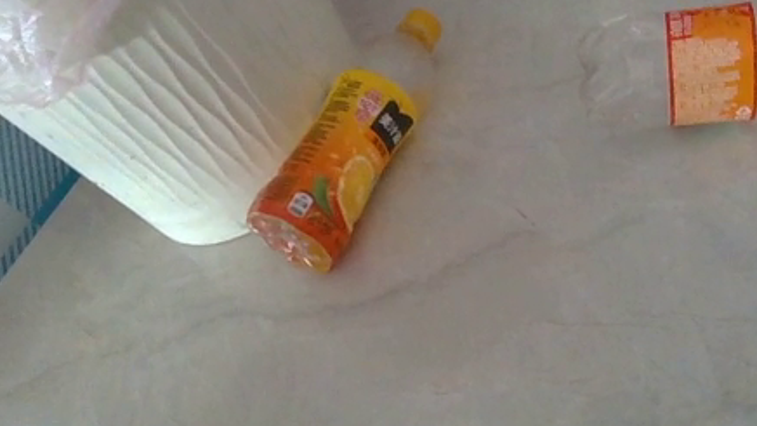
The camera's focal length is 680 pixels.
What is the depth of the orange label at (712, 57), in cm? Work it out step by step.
Physical size ≈ 5.6 cm
Opposite edges: (710, 7), (716, 120)
Size in pixels = √((716 − 710)² + (120 − 7)²) = 113 px
Depth = focal length × physical size ÷ size in pixels = 680 × 5.6 ÷ 113 = 33.7 cm
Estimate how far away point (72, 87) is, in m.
0.371
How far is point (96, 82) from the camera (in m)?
0.383
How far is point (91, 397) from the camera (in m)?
0.480
